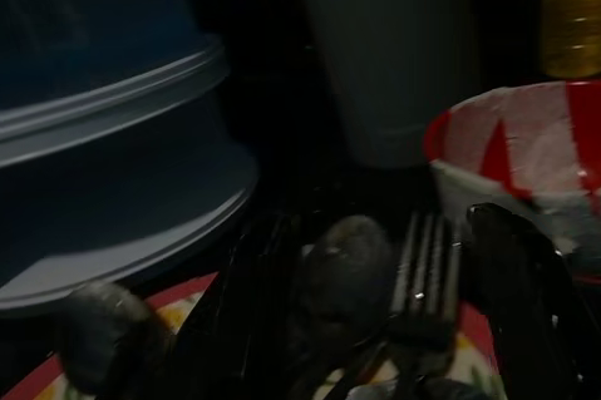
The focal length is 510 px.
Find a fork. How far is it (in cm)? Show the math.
Position in the image: (422, 326)
Edge pixels: (388, 333), (455, 338)
Span in pixels = sqrt((455 - 388)^2 + (338 - 333)^2) = 67 px
True span: about 2.5 cm
Depth = focal length * true span / span in pixels = 510 * 2.5 / 67 = 19.0 cm
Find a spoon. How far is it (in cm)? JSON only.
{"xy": [344, 278], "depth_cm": 21.7}
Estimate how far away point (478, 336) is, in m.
0.196
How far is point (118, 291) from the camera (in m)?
0.248
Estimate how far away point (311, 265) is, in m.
0.228
